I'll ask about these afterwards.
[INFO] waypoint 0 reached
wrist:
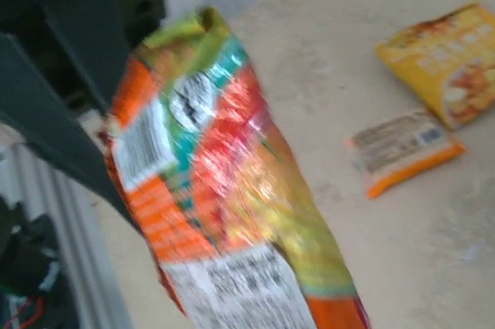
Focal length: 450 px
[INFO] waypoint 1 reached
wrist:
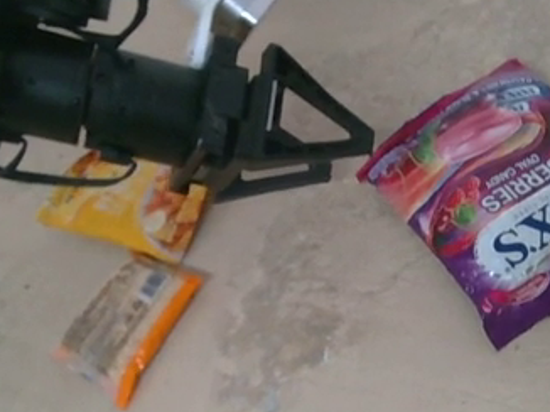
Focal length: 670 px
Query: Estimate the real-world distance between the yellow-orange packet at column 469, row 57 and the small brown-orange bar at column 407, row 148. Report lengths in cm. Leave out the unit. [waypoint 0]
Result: 12.9
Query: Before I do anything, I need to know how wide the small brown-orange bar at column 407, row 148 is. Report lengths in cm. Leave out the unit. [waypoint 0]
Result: 9.3
